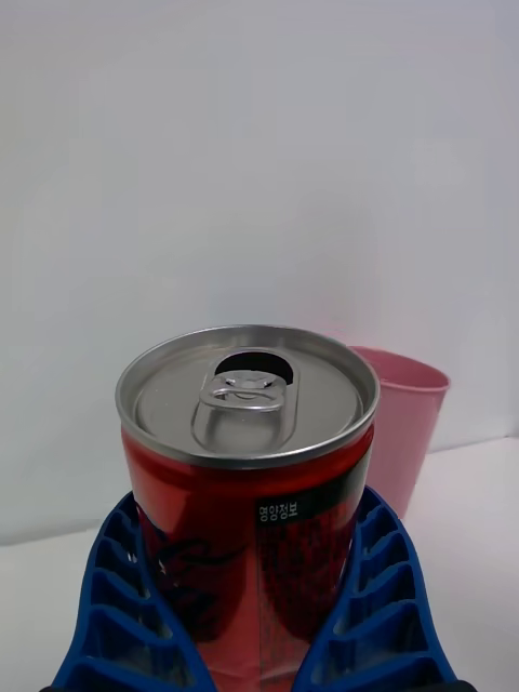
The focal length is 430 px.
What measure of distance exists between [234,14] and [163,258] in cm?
24.8

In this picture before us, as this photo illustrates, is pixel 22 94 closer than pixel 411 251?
Yes

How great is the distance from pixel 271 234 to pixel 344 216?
0.11 m

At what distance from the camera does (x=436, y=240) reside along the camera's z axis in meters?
0.65

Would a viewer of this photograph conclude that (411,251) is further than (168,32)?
Yes

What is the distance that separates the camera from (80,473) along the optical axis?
479mm

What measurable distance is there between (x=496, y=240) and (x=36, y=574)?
808 mm

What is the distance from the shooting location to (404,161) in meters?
0.57

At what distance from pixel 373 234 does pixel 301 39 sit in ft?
0.81

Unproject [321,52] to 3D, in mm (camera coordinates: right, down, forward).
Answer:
(71, -329, 468)

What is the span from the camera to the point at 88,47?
36.5 centimetres

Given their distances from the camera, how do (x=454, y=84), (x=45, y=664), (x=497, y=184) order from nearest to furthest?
1. (x=45, y=664)
2. (x=454, y=84)
3. (x=497, y=184)

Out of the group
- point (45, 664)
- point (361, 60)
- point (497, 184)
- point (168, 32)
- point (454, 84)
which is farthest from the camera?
point (497, 184)

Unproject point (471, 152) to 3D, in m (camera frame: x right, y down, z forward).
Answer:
(0.318, -0.290, 0.626)

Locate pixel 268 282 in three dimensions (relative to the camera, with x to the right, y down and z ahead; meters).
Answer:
(0.013, -0.081, 0.524)

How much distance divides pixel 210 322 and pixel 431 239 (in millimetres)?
374

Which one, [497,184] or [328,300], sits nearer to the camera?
[328,300]

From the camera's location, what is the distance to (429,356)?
28.58 inches

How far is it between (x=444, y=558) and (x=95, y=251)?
0.56 metres

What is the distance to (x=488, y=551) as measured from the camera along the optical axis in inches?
22.39

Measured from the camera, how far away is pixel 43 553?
451 millimetres

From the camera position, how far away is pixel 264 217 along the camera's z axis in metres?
0.49

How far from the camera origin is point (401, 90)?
1.750 feet
